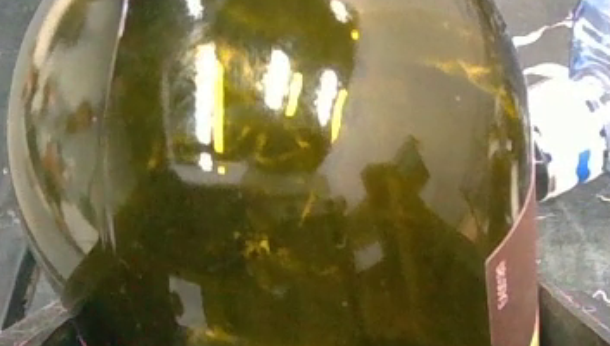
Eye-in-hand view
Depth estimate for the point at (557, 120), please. about 215 millimetres
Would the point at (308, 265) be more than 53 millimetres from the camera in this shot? yes
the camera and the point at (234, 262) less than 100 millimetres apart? yes
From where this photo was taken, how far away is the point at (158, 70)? about 82 millimetres
